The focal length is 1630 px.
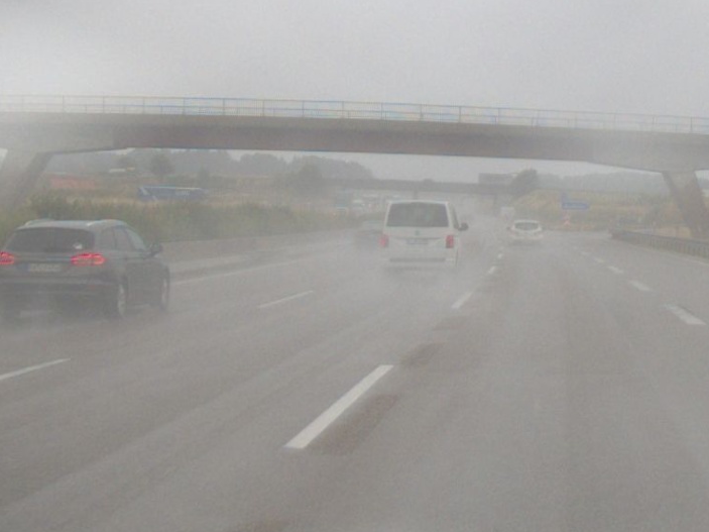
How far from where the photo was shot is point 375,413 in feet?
42.8

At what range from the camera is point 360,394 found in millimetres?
14643

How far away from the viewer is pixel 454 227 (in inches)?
1542

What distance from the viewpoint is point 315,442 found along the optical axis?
11614 millimetres

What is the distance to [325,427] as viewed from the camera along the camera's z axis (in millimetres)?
12401

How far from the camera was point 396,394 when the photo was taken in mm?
14596

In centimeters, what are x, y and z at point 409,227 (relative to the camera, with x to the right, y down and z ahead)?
(132, -87, 3903)

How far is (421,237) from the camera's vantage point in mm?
38884

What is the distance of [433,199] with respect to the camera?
3894cm

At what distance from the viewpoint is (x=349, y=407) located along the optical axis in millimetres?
13729
